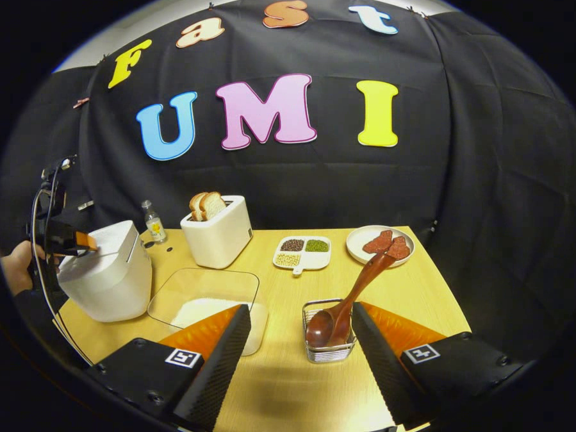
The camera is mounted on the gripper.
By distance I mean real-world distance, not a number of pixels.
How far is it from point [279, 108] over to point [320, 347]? About 0.765 m
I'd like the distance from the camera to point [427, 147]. About 0.651 m
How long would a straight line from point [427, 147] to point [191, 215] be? About 0.909 m
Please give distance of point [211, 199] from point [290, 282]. About 0.326 m
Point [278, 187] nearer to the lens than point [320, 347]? Nope
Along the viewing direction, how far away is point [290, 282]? About 0.468 m
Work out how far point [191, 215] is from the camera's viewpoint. About 0.532 m
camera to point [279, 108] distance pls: About 0.637 m
